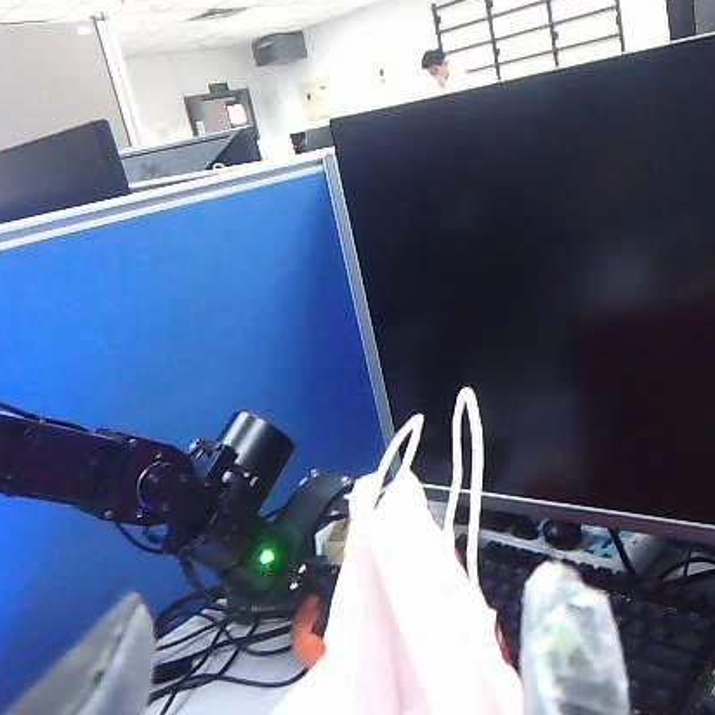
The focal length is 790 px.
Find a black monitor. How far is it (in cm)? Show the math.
Location: (660, 266)
Endpoints: (643, 52), (643, 512)
Apparent span = 512 − 52 = 460 px
Real span ≈ 34.7 cm
Depth = focal length × real span / apparent span = 790 × 34.7 / 460 = 59.6 cm
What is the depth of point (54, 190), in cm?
118.7
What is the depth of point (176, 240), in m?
0.86
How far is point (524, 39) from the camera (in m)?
6.95
